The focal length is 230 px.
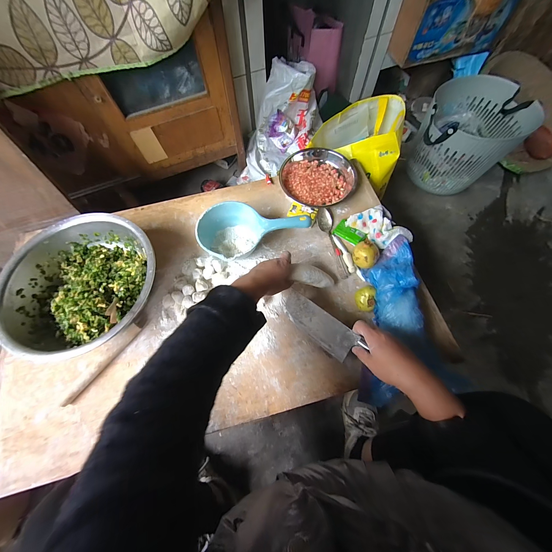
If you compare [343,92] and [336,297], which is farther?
[343,92]

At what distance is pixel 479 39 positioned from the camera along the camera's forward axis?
920 mm

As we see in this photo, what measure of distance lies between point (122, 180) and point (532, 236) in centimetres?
163.9

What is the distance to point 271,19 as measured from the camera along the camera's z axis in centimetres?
116.9

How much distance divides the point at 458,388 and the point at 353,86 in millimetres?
1236

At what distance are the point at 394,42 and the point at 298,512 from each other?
1.40 m

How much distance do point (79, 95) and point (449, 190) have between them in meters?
1.30

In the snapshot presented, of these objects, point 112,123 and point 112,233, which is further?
point 112,123

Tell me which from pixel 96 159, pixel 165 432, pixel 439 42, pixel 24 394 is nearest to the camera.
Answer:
pixel 165 432

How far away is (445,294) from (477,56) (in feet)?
3.22

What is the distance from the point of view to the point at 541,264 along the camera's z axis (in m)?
0.93

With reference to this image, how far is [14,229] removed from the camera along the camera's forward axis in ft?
2.15

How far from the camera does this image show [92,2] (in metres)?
0.49

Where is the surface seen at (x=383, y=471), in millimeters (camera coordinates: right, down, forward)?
(115, 211, 253)

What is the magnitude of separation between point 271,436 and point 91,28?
3.672 feet

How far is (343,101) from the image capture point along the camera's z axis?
3.772 feet

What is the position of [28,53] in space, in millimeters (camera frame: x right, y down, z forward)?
(-540, -486, 512)

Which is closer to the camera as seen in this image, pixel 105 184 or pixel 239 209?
pixel 239 209

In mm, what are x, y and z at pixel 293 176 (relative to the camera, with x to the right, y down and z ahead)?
(51, -290, 686)

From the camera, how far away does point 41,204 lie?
64.4 centimetres

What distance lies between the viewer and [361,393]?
0.49 meters

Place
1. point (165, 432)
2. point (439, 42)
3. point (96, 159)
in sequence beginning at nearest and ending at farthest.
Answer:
point (165, 432), point (96, 159), point (439, 42)

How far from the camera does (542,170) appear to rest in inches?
40.56
